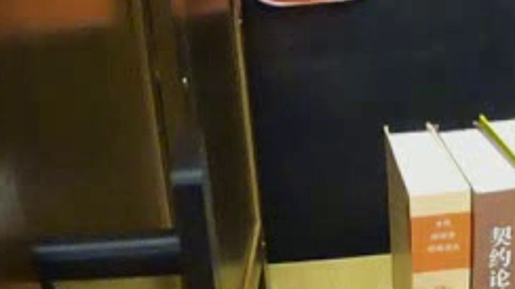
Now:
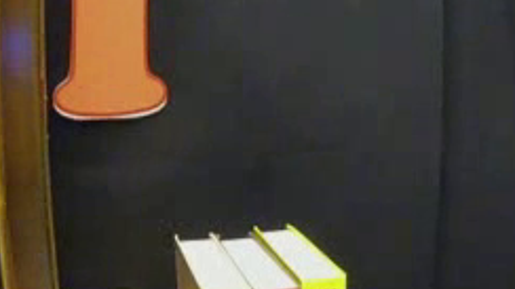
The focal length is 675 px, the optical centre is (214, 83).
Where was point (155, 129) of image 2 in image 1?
[370, 13]
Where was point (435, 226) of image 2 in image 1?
out of view
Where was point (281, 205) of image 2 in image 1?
out of view
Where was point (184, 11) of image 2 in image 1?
out of view
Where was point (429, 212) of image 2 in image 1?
out of view
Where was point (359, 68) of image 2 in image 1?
out of view
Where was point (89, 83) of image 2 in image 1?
out of view
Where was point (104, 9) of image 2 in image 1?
out of view
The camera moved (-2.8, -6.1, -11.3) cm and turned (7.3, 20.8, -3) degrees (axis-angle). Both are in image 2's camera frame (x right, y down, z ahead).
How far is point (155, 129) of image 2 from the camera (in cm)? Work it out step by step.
Same point in image 1: (370, 13)
Lens distortion: too large to triangulate
Estimated depth ~ 105.6 cm
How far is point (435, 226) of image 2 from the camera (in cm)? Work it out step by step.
Same point in image 1: out of view, so can't triangulate
Estimated depth ~ 119.2 cm
